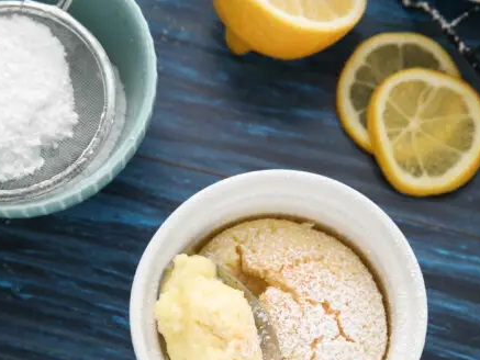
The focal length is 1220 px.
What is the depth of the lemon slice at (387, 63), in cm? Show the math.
Endpoints: (342, 127), (439, 44)
True size ≈ 5.0 cm
Apparent size = sqrt((439 - 342)^2 + (127 - 44)^2) = 128 px
Distance from the camera = focal length * true size / apparent size = 1220 * 5.0 / 128 = 47.7 cm
